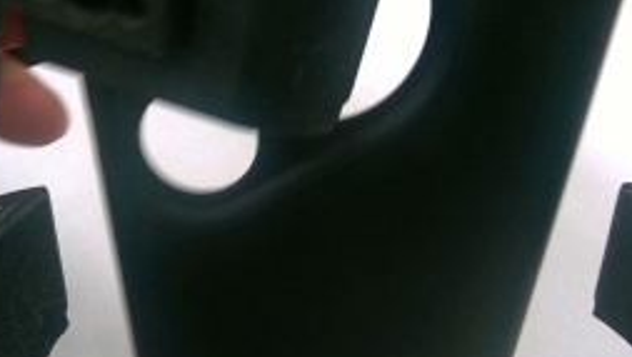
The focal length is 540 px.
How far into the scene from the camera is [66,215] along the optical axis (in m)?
0.291

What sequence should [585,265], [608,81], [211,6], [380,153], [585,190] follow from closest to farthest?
[211,6] → [380,153] → [585,265] → [585,190] → [608,81]

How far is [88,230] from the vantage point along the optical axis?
280mm

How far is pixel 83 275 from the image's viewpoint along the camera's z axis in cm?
25.9

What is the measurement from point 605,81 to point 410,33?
114 mm

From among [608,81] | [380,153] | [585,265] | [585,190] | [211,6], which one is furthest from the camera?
[608,81]

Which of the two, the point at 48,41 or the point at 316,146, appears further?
the point at 316,146

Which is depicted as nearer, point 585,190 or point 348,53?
point 348,53

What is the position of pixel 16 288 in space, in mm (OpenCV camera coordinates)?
(-49, 18, 84)

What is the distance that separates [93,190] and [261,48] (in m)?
0.281

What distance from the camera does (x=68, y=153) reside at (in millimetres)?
329

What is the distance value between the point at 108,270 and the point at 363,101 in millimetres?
163

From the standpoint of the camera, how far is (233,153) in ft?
0.986

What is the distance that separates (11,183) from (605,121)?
12.94 inches

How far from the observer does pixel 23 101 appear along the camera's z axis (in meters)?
0.092

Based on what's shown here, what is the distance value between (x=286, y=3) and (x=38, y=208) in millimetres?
67

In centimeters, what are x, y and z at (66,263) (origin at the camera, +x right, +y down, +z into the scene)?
(-12.7, 4.3, 26.7)

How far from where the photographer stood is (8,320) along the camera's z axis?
8.2cm

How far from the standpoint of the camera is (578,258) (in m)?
0.221

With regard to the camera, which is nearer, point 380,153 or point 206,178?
point 380,153

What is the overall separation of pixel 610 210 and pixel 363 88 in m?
0.144

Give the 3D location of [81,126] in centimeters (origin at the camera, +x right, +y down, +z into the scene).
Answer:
(-15.1, -3.4, 34.5)

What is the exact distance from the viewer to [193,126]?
12.79 inches
